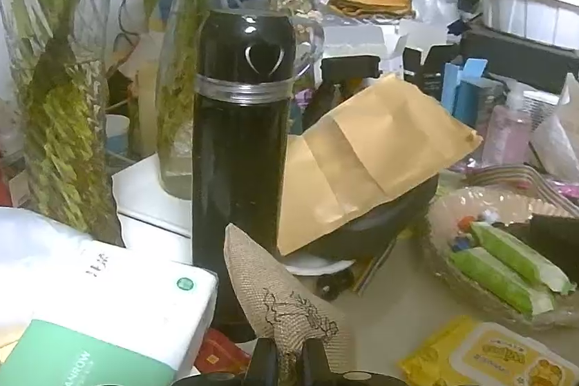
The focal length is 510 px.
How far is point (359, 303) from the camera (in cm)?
45.1
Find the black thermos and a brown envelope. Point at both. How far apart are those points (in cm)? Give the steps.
Black thermos: pixel (239, 160), depth ≈ 32.5 cm
Brown envelope: pixel (379, 152), depth ≈ 45.6 cm
Gap in the image plane ≈ 11.6 cm
Depth gap = 45.6 - 32.5 = 13.1 cm
Distance = sqrt(gap in the image plane^2 + depth gap^2) = sqrt(11.6^2 + 13.1^2) = 17.5 cm
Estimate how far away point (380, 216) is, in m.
0.450
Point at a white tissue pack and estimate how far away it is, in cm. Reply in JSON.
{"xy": [139, 298], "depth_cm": 28.8}
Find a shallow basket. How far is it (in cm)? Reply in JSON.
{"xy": [440, 250], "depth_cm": 48.3}
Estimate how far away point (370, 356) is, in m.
0.394
